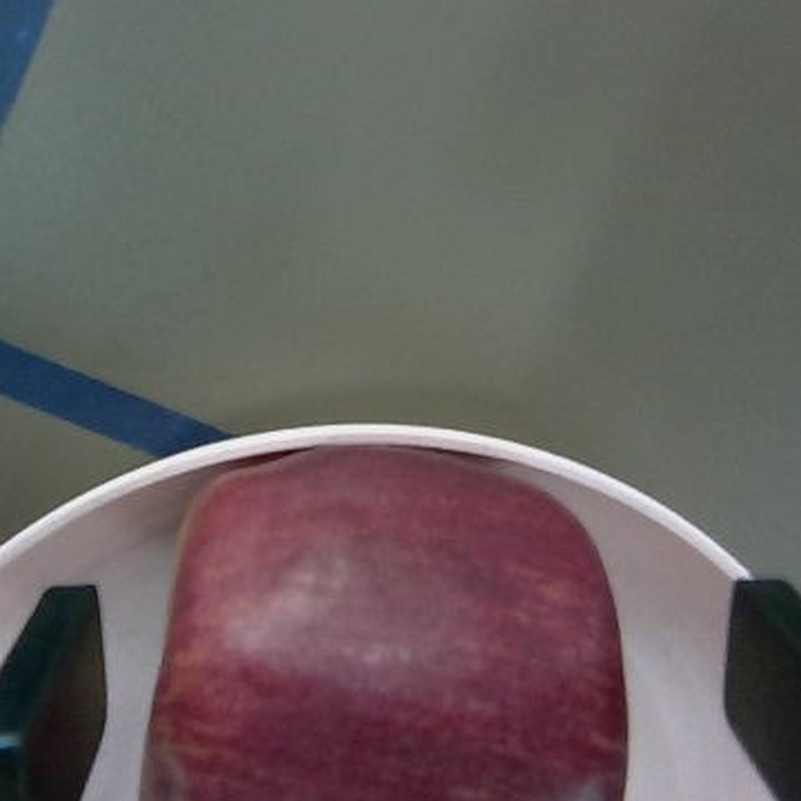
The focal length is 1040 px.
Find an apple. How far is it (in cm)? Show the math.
Position in the image: (390, 710)
Edges: (161, 673), (621, 673)
Apparent size = 621 - 161 = 460 px
Physical size ≈ 6.0 cm
Distance = focal length × physical size / apparent size = 1040 × 6.0 / 460 = 13.6 cm
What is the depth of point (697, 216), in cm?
19.5
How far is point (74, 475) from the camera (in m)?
0.197
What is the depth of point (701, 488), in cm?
20.6
